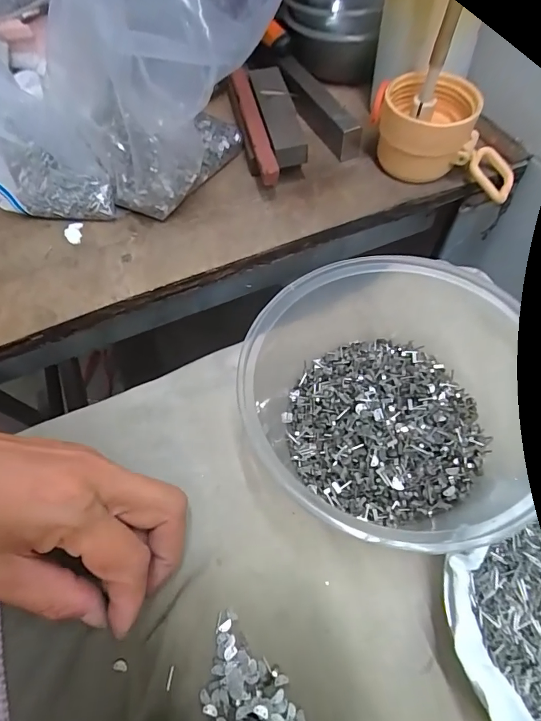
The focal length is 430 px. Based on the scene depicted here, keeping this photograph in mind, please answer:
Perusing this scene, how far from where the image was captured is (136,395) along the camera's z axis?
0.27 meters

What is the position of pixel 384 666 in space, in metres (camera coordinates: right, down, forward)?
(0.051, 0.138, 0.193)

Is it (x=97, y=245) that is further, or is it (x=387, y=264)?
(x=97, y=245)

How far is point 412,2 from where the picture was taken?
278 mm

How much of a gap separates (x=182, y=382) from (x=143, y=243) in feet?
0.34

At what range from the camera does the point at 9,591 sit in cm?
17.2

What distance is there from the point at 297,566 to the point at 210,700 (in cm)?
6.6

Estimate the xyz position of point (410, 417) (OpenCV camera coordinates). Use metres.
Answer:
(0.074, 0.030, 0.227)

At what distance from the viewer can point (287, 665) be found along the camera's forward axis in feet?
0.63

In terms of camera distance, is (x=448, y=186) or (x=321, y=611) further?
(x=448, y=186)

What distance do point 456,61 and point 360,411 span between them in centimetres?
27.2

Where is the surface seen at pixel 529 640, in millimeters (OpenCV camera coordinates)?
(116, 125, 191)

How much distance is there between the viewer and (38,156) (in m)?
0.32

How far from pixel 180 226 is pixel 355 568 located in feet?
0.81

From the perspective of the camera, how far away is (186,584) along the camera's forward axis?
211 mm

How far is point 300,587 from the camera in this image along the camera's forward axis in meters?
0.21

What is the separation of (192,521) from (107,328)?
0.15 meters

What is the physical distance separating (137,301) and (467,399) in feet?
0.69

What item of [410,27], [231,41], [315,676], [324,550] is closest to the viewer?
[315,676]

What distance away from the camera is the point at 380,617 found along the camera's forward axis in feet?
0.67

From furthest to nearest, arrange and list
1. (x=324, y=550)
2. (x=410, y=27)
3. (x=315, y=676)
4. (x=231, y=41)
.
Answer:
(x=410, y=27) > (x=231, y=41) > (x=324, y=550) > (x=315, y=676)

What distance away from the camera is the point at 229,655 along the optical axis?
7.69 inches

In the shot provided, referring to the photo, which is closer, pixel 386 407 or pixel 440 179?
pixel 386 407
